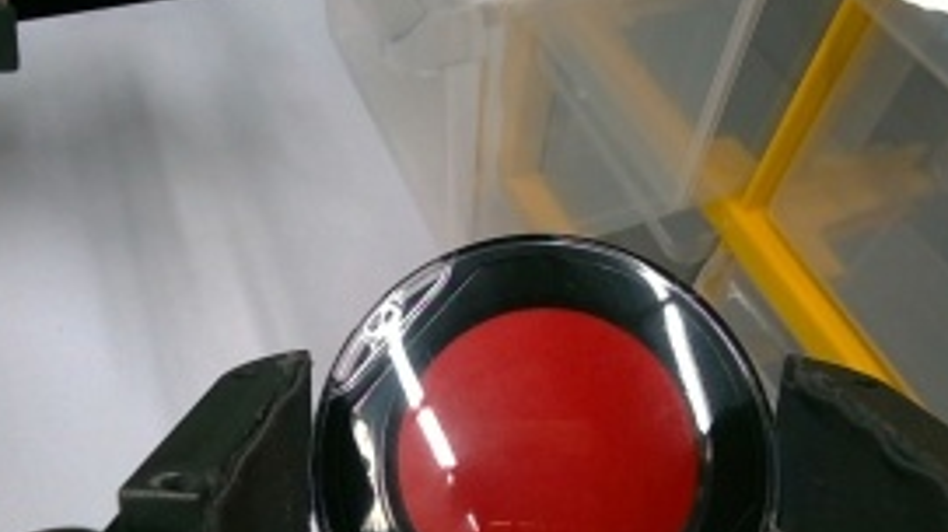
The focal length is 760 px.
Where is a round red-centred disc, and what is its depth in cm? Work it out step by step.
Pixel: (547, 442)
Endpoints: (397, 460), (697, 460)
Size in the image = 697 - 397 = 300 px
Actual size: about 3.4 cm
Distance = focal length * actual size / size in the image = 760 * 3.4 / 300 = 8.6 cm
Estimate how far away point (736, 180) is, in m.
0.215
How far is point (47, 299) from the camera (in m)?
0.329
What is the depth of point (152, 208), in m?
0.362
